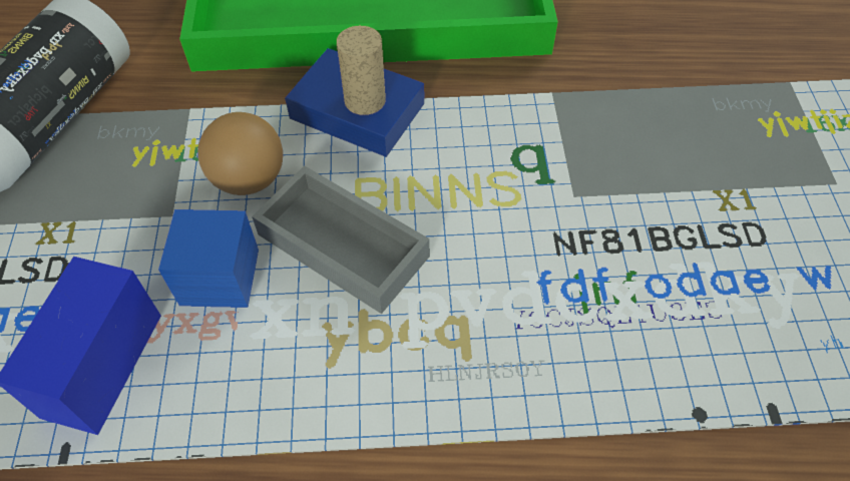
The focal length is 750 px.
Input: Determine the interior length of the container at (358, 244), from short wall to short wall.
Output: about 2.9 inches
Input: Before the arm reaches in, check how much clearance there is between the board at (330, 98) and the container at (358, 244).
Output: about 1.4 inches
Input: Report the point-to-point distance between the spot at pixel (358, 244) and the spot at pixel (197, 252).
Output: about 3.1 inches
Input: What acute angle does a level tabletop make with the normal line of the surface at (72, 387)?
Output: about 1 degree
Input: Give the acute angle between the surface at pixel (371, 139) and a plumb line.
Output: about 0 degrees
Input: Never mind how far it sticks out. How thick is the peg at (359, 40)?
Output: about 0.9 inches
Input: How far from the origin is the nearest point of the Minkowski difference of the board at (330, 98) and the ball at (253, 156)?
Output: about 1.0 inches
